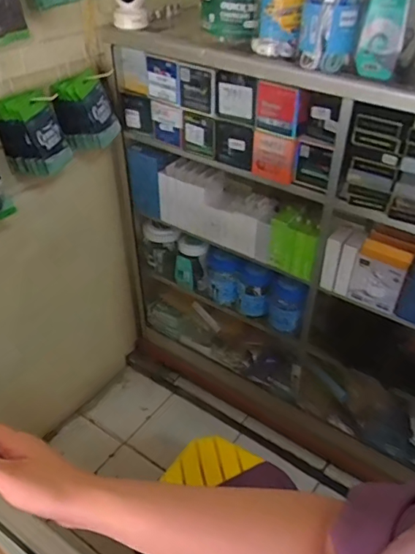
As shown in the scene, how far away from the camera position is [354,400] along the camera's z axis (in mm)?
1284

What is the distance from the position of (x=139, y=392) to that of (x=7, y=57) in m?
1.249

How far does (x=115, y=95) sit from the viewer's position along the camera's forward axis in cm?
126.8

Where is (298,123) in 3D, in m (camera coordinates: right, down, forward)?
(0.181, -0.299, 0.964)

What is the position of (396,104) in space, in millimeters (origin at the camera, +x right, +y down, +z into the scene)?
(298, -269, 768)

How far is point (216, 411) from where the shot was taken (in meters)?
1.741

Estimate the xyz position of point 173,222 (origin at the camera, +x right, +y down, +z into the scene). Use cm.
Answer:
(-9.7, -15.3, 139.5)

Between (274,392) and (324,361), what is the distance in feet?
0.806

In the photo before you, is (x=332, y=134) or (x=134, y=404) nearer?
(x=332, y=134)

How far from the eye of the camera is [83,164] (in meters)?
1.400

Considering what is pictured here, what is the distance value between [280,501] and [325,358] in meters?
0.944

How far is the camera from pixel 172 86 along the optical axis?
45.24 inches

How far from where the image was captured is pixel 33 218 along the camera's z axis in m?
1.375

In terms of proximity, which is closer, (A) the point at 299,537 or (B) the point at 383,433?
(A) the point at 299,537

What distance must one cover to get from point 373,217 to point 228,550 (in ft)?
2.422

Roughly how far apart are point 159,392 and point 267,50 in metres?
1.301

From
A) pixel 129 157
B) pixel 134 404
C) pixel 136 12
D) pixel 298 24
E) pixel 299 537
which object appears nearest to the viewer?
pixel 299 537

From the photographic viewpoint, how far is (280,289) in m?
1.248

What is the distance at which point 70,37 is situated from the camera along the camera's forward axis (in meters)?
1.195

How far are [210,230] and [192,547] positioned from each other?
3.198 feet

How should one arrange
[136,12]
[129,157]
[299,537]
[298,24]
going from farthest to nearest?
1. [129,157]
2. [136,12]
3. [298,24]
4. [299,537]

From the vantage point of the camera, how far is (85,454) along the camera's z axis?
1.665 m

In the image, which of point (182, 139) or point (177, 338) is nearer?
point (182, 139)
